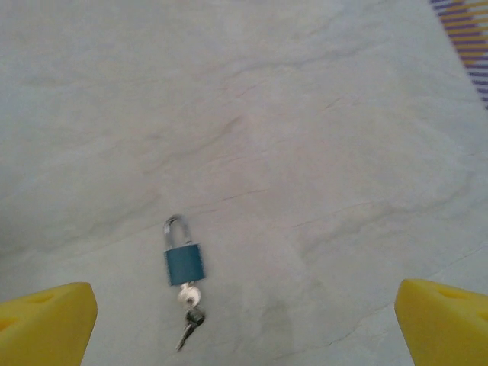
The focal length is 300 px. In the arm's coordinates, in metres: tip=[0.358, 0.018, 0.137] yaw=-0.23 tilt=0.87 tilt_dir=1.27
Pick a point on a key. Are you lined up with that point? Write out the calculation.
Key: pixel (195, 316)
Spot straight below the gripper: (229, 306)
Error right in the image ≈ -0.023 m
Error up in the image ≈ -0.006 m
Image right, in the arm's axes = (cos(yaw), sin(yaw)) = (cos(-0.23), sin(-0.23)) = (0.974, -0.228)
Image up, in the arm's axes = (-sin(yaw), cos(yaw)) = (0.228, 0.974)
Move = error right · image right + error up · image up = -0.023 · (0.974, -0.228) + (-0.006) · (0.228, 0.974) = (-0.024, -0.001) m
New position = tip + move = (0.358, 0.018) + (-0.024, -0.001) = (0.334, 0.017) m
Distance to move = √((-0.024)² + (-0.001)²) = 0.024 m
Lined up (within 0.02 m)? 0.024 ≥ 0.02, so no
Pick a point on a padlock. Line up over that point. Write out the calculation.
Padlock: pixel (184, 259)
Spot straight below the gripper: (229, 306)
Error right in the image ≈ -0.033 m
Error up in the image ≈ 0.030 m
Image right, in the arm's axes = (cos(yaw), sin(yaw)) = (cos(-0.23), sin(-0.23)) = (0.974, -0.228)
Image up, in the arm's axes = (-sin(yaw), cos(yaw)) = (0.228, 0.974)
Move = error right · image right + error up · image up = -0.033 · (0.974, -0.228) + 0.030 · (0.228, 0.974) = (-0.025, 0.037) m
New position = tip + move = (0.358, 0.018) + (-0.025, 0.037) = (0.333, 0.055) m
Distance to move = √((-0.025)² + 0.037²) = 0.045 m
Already lined up (within 0.02 m)? 0.045 ≥ 0.02, so no
